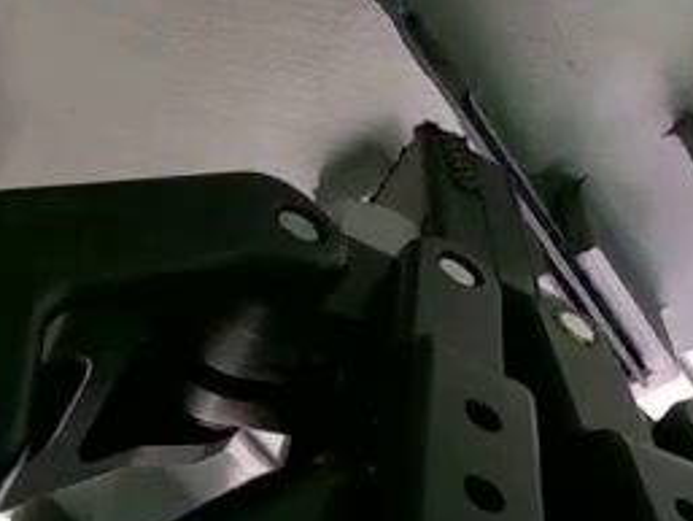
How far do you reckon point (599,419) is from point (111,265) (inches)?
2.1in.
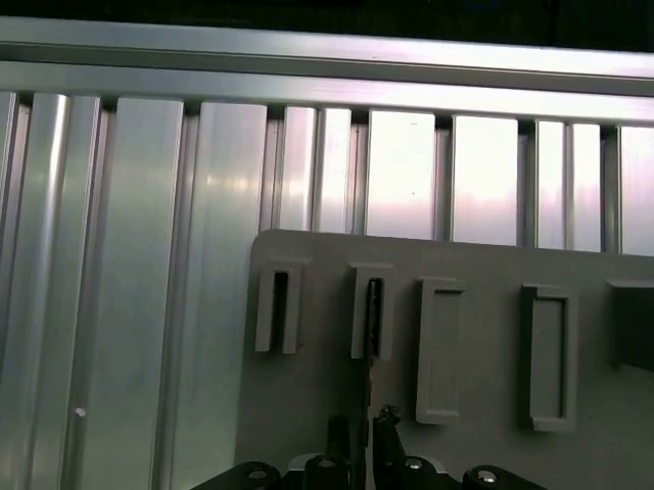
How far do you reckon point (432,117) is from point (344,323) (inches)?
4.1in.
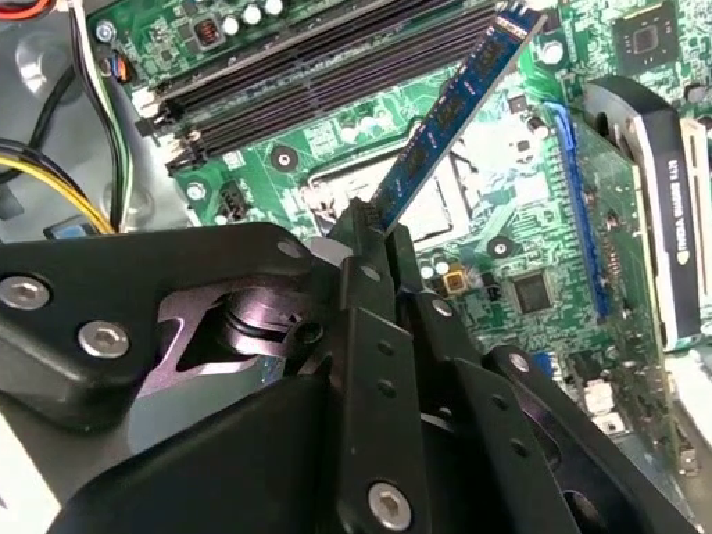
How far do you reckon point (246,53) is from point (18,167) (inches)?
3.7in.
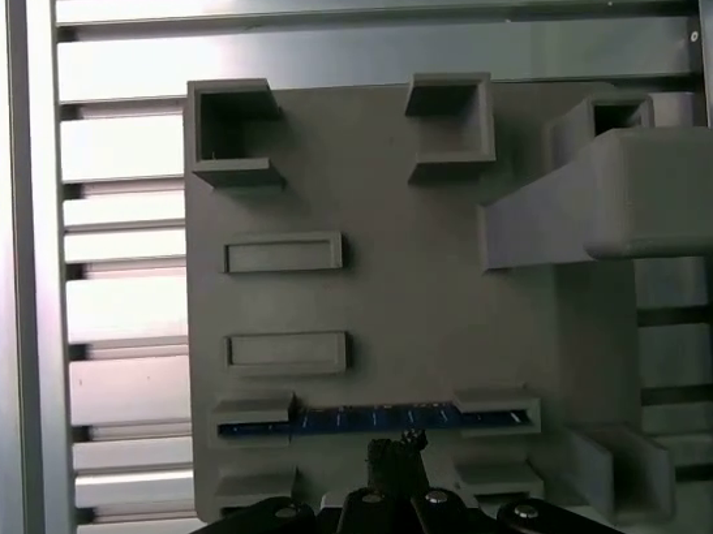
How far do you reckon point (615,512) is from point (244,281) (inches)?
7.5in.
